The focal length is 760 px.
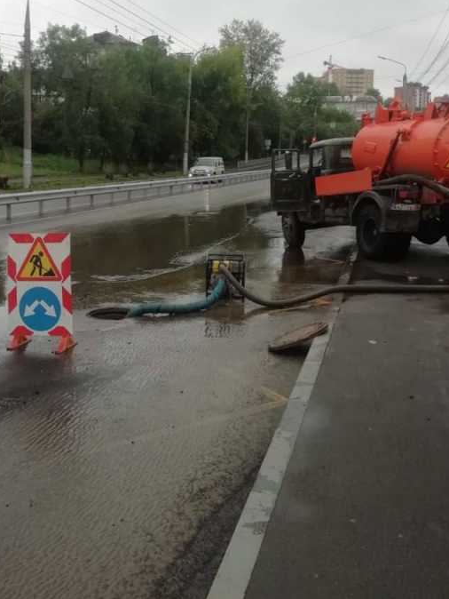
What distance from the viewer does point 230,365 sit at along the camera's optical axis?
6.88 meters

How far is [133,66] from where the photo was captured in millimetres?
64804

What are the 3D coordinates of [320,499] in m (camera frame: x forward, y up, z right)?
(3.88, -0.99, 0.48)

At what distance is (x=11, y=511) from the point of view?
13.2ft

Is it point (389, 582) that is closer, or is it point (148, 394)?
point (389, 582)

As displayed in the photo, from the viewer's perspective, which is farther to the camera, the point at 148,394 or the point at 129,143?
the point at 129,143

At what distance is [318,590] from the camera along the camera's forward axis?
306 centimetres

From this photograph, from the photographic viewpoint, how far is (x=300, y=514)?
12.2 feet

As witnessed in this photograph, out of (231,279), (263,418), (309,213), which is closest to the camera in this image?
(263,418)

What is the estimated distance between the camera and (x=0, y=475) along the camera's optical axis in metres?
4.45

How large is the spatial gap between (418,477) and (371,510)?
0.52 metres

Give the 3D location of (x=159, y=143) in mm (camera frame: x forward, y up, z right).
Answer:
(67507, 14090, -5902)

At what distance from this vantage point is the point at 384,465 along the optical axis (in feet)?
14.2

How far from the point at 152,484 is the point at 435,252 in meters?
11.6

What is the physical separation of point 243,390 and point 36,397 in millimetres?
1630

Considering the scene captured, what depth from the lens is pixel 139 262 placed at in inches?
524

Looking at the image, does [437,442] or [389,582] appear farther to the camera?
[437,442]

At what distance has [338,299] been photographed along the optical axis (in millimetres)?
9777

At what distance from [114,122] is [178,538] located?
5551 cm

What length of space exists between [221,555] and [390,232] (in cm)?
948

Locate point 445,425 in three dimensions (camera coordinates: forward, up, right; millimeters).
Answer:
(4961, -796, 1414)

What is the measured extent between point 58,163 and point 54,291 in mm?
55600

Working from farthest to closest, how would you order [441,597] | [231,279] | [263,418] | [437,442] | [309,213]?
[309,213] > [231,279] > [263,418] > [437,442] > [441,597]
